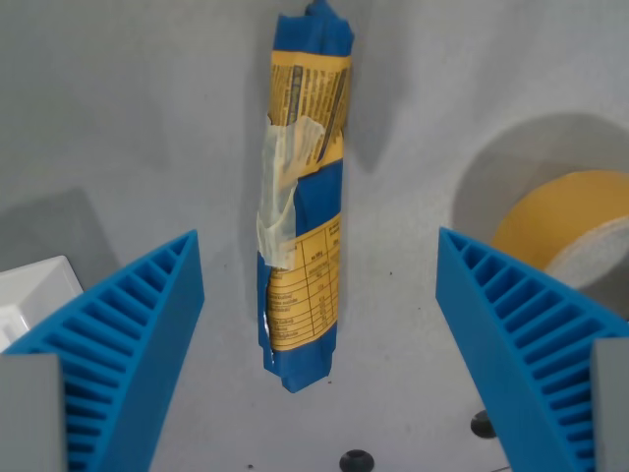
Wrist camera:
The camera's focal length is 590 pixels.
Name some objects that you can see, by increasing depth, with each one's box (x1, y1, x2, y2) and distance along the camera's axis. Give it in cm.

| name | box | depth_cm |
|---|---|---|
| yellow tape roll | [491, 170, 629, 270] | 23.0 |
| white plastic box | [0, 256, 83, 352] | 23.4 |

